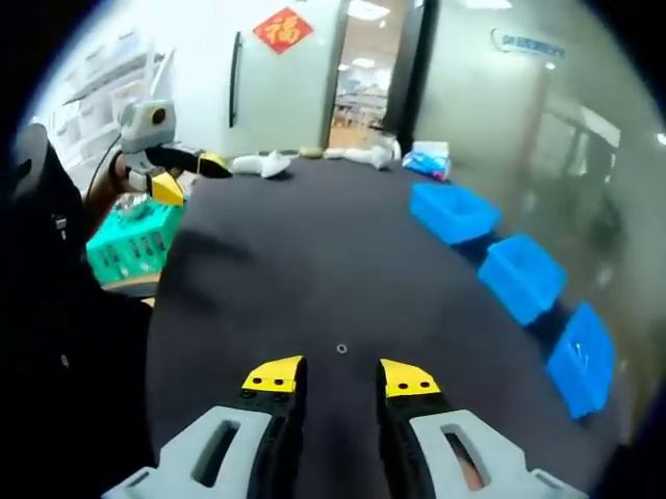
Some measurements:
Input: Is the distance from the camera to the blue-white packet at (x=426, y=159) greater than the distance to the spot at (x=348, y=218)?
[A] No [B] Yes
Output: [B]
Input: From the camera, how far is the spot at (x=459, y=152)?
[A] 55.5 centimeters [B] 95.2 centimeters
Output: [A]
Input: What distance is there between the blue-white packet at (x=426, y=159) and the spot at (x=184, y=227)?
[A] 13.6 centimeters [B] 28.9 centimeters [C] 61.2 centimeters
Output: [C]
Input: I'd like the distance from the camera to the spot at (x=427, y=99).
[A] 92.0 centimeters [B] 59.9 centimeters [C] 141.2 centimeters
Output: [B]
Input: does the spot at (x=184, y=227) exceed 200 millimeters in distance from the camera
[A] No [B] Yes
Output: [B]
